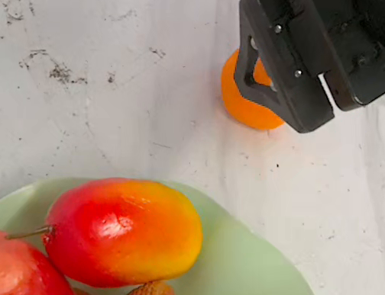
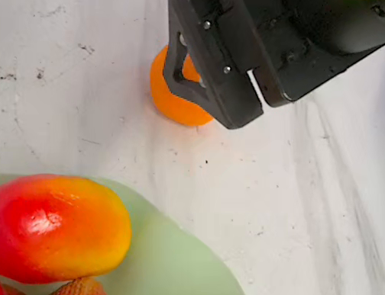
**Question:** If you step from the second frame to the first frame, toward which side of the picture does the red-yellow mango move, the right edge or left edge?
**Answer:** Right edge.

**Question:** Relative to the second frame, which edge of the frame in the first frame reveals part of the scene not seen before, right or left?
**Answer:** Left.

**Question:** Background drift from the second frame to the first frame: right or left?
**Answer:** Right.

